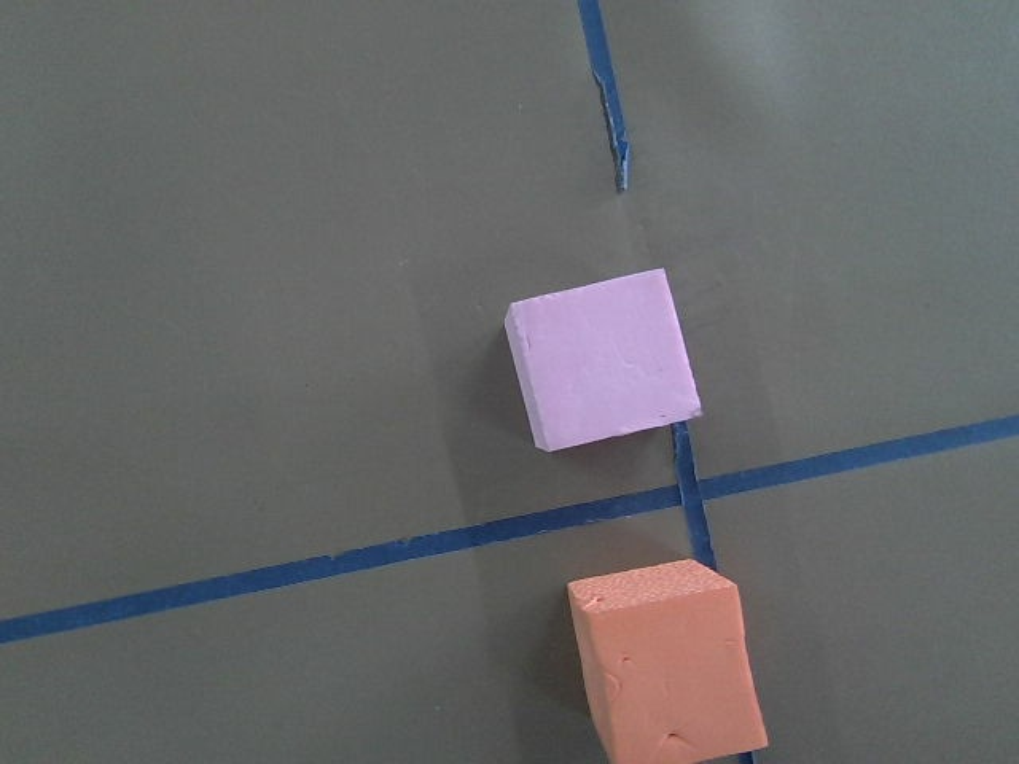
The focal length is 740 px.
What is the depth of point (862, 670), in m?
0.343
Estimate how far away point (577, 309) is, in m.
0.286
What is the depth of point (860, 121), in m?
0.358
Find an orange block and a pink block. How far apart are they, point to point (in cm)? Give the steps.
Orange block: at (664, 661), depth ~ 27.9 cm
Pink block: at (605, 357), depth ~ 28.5 cm
Difference in the image plane ~ 11.7 cm
Depth difference = 28.5 - 27.9 = 0.6 cm
Straight-line distance = sqrt(difference in the image plane**2 + depth difference**2) = sqrt(11.7**2 + 0.6**2) = 11.7 cm
